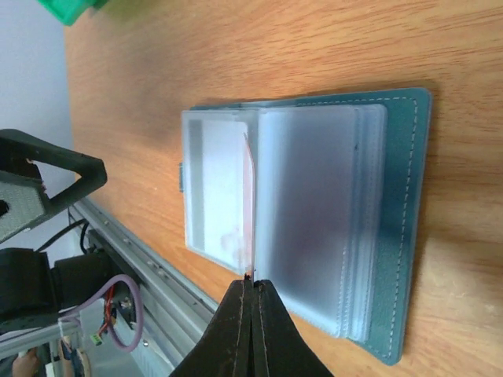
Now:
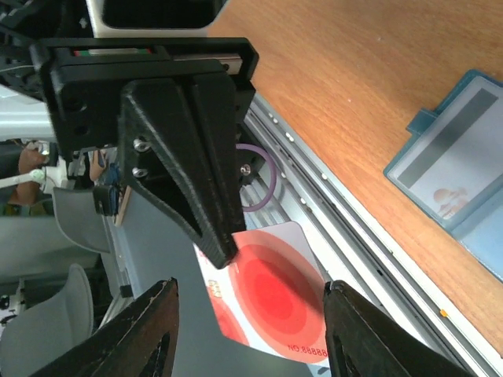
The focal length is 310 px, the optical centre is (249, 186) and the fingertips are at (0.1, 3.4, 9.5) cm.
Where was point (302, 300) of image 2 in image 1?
out of view
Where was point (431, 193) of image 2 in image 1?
[219, 246]
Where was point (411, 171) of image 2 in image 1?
[196, 232]
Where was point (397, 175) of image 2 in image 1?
[191, 242]
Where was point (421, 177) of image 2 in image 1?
[205, 233]
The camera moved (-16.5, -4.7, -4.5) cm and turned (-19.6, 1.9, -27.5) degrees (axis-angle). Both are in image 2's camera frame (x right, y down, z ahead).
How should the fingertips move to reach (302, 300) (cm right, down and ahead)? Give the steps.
Match in image 1: out of view, so can't triangulate
Estimated depth ≈ 10.4 cm
Right of the camera = (x - centre x) · depth / focal length = (302 - 249) · 10.4 / 310 = 1.8 cm
Down from the camera = (y - centre y) · depth / focal length = (300 - 186) · 10.4 / 310 = 3.8 cm
From the fingertips = (right, down, depth) - fingertips = (1.8, 3.8, 10.4) - (0.1, 3.4, 9.5) = (1.7, 0.4, 0.9) cm
Between the fingers? maybe
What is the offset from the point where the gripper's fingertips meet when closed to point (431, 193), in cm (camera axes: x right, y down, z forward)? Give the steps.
Match in image 1: (219, 246)
Lens distortion: small
Corrected for the turn = (219, 246) rotated by (19.6, -1.9, 27.5) degrees = (210, 120)
Disparity in x = 210 - 431 = -221 px
Pixels from centre = 210 - 249 = -39 px
Depth = (focal length · move right - pixels from centre · move ahead) / disparity = (310 · (-16.5) - (-39) · (-4.5)) / (-221) = (-5115 - 175.5) / (-221) = -5290.5 / (-221) = 23.9 cm
Right of the camera = (x - centre x) · depth / focal length = (431 - 249) · 23.9 / 310 = 14.0 cm
Down from the camera = (y - centre y) · depth / focal length = (193 - 186) · 23.9 / 310 = 0.5 cm
From the fingertips = (right, down, depth) - fingertips = (14.0, 0.5, 23.9) - (0.1, 3.4, 9.5) = (13.9, -2.9, 14.4) cm
Between the fingers? no
